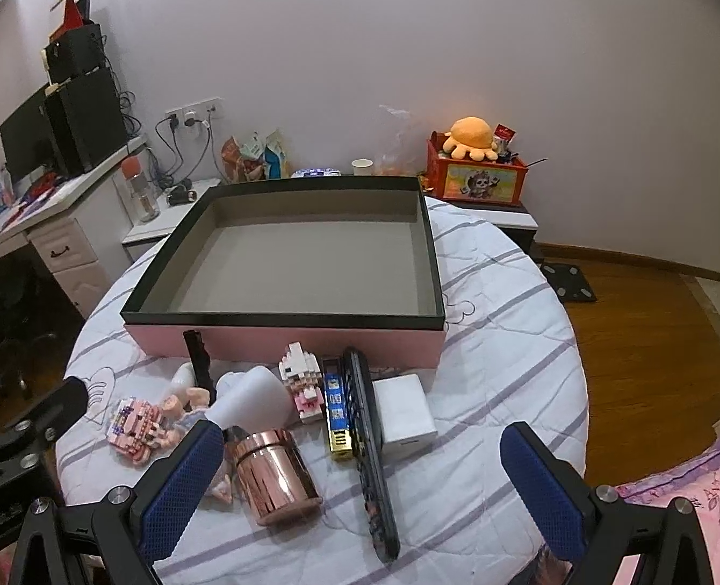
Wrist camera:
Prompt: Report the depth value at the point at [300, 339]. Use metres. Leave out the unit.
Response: 0.245

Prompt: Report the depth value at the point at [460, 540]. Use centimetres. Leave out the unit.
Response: 16.0

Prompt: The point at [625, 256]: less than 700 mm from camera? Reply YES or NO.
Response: NO

